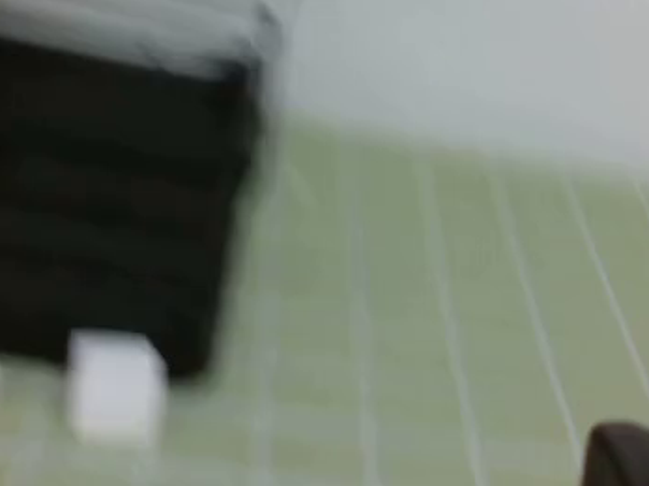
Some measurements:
[request] So how far away from us is point <86, 107> in this picture? Tell me briefly.
[reply] Point <86, 107> sits about 67.9 cm away.
[request] how far away is point <139, 273> from the camera in this shot
Tell me briefly.
[reply] Approximately 53.3 cm.
[request] Note to self: check how much farther point <627, 83> is from the camera than point <96, 328>. Tell me briefly.
[reply] Roughly 26.3 cm.
[request] i need the depth for point <412, 232>
Tell me briefly.
[reply] Depth: 66.8 cm.
[request] Nearer to camera: point <642, 442>, or point <500, 399>? Tell me briefly.
[reply] Point <642, 442> sits closer.
[request] Measure point <642, 442> to point <96, 328>, straight line. Tell me briefly.
[reply] Straight line: 39.8 cm.
[request] Let me check the distance from point <139, 273> to point <500, 399>. Tell me briefly.
[reply] roughly 18.4 cm
[request] If you measured straight from point <412, 232> to point <86, 107> with a ruler, what would you get? Tell me briefly.
[reply] Close to 21.0 cm.
